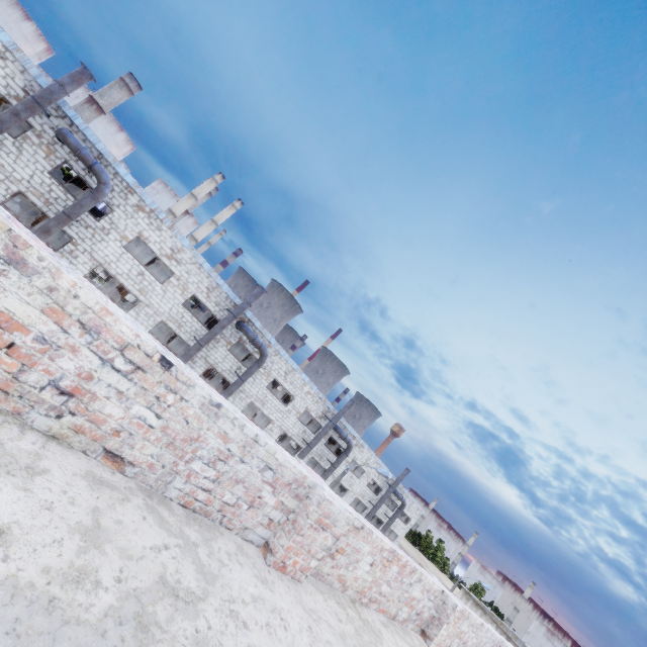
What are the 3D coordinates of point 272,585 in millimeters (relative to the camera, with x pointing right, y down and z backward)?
(-444, 2279, -2811)

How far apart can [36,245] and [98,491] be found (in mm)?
1512

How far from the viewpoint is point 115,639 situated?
1.39 meters

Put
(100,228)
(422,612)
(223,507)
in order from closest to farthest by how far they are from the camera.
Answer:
1. (223,507)
2. (422,612)
3. (100,228)

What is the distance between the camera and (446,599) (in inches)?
223

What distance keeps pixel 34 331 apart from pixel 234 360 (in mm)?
22214

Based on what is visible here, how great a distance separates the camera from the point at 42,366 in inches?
75.7

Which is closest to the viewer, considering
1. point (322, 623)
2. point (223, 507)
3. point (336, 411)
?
point (223, 507)

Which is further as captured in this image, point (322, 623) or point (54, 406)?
point (322, 623)

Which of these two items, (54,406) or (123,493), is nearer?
(54,406)

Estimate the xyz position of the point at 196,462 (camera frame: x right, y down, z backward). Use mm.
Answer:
(-1016, 1113, -2590)

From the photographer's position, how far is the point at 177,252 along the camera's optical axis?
1972 centimetres

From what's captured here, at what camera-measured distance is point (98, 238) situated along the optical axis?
57.7 feet

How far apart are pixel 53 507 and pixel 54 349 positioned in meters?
0.87

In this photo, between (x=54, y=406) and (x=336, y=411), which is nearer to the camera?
(x=54, y=406)

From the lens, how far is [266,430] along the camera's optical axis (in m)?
26.4

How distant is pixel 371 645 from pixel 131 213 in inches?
816

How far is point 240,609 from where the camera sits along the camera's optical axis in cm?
221

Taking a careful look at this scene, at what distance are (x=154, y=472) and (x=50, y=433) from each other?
74 cm

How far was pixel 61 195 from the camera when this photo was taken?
53.7ft

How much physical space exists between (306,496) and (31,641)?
241 cm

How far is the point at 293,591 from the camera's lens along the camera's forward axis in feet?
9.97

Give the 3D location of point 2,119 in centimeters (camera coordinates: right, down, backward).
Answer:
(-1375, -873, -1386)
